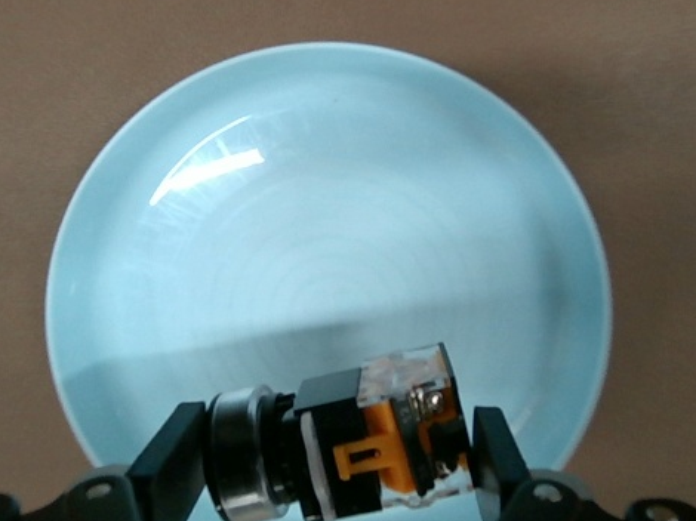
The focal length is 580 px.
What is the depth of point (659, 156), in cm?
20.1
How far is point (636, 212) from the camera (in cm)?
20.4
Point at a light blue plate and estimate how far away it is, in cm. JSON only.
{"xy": [319, 207], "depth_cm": 19.7}
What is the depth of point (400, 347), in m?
0.20
